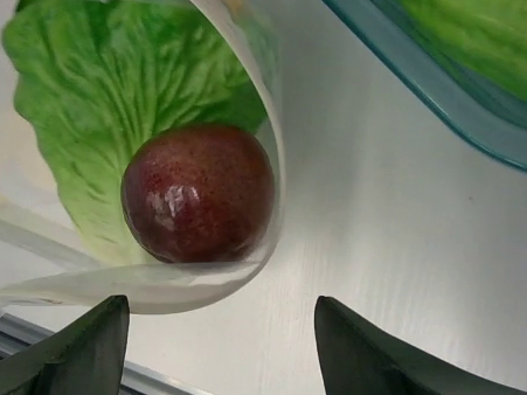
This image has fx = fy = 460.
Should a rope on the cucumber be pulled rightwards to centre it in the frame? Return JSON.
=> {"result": "no"}
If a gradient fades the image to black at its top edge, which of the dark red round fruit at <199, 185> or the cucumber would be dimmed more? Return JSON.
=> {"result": "the cucumber"}
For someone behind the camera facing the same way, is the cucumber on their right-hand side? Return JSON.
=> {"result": "yes"}
